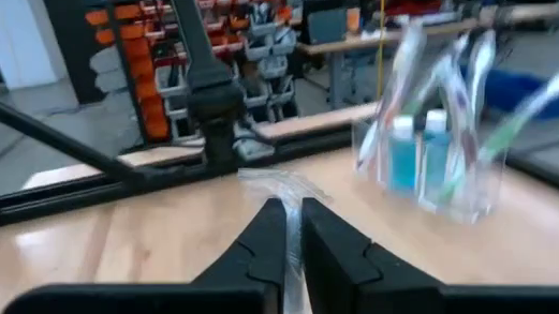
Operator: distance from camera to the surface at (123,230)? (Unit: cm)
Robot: 44.6 centimetres
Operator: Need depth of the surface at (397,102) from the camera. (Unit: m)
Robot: 0.443 metres
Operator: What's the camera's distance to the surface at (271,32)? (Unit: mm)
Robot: 2066 millimetres
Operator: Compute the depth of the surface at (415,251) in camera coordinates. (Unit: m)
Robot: 0.364 metres
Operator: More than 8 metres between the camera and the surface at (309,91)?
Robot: No
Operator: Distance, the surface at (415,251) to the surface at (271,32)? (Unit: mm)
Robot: 1907 millimetres
